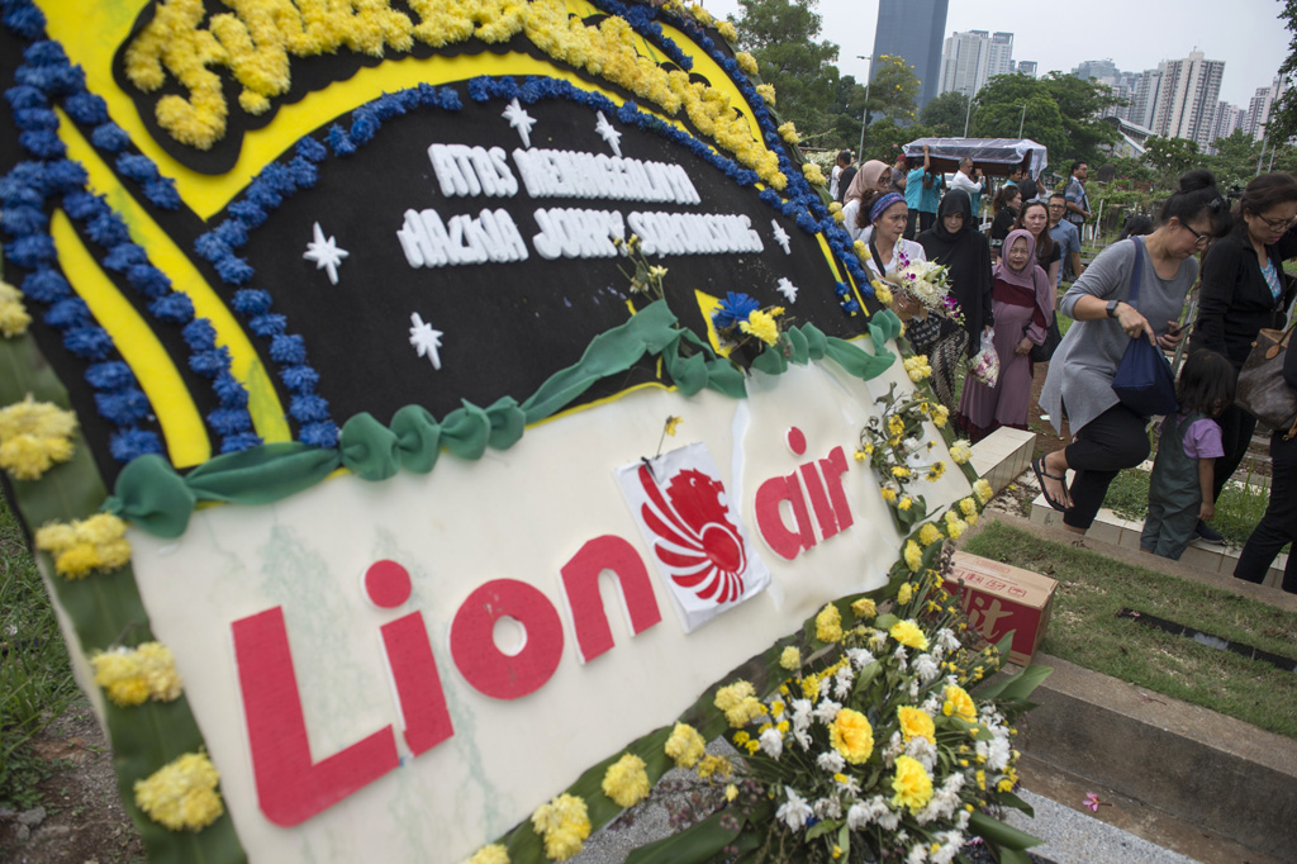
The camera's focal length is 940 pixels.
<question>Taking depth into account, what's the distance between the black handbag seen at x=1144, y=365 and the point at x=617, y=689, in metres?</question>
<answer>The distance is about 2.52 metres.</answer>
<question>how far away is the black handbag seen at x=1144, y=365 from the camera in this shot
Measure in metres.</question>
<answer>3.37 metres or so.</answer>
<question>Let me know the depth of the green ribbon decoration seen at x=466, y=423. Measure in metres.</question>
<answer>Somewhere near 1.72 metres.</answer>
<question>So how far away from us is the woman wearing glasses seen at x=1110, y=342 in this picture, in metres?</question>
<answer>About 3.51 metres from the camera.</answer>
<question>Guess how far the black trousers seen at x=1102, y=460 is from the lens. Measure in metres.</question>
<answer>About 3.53 metres from the camera.</answer>
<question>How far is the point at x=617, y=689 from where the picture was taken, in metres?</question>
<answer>1.81 metres from the camera.</answer>
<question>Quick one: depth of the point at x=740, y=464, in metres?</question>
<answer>Its depth is about 2.16 metres.</answer>
